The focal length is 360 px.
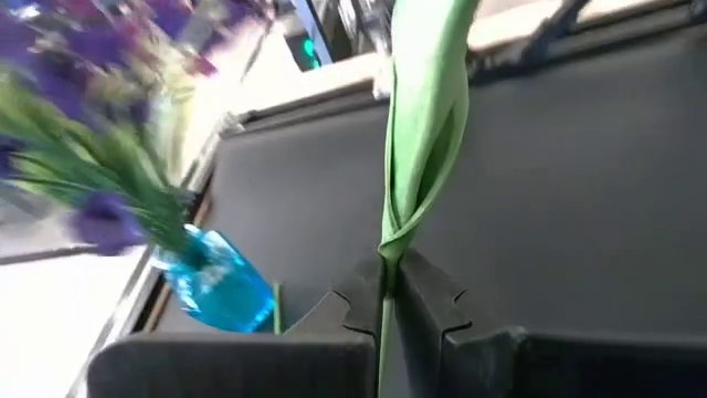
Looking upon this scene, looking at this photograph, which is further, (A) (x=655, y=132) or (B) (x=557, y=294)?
(A) (x=655, y=132)

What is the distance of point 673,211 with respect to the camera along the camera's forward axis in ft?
1.000

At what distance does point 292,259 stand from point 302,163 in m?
0.165

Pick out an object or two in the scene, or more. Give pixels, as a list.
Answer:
- leaf (425,122)

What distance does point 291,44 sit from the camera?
1902mm

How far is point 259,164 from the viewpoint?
55.9cm

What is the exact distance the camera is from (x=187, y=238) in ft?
0.983

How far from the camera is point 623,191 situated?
33.1 centimetres

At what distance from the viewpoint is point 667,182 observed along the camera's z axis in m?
0.323

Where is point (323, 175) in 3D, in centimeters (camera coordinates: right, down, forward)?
(-4.5, -3.7, 48.9)

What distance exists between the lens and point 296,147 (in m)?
0.553

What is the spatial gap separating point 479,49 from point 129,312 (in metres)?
0.593

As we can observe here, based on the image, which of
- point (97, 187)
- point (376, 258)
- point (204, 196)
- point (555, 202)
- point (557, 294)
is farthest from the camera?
point (204, 196)

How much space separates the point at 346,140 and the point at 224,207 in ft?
0.661

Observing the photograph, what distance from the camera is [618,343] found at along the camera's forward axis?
37 millimetres

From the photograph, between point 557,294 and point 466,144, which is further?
point 466,144

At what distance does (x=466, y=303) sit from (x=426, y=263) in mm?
22

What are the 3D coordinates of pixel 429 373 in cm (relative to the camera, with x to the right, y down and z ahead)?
(1.4, 3.3, 6.8)
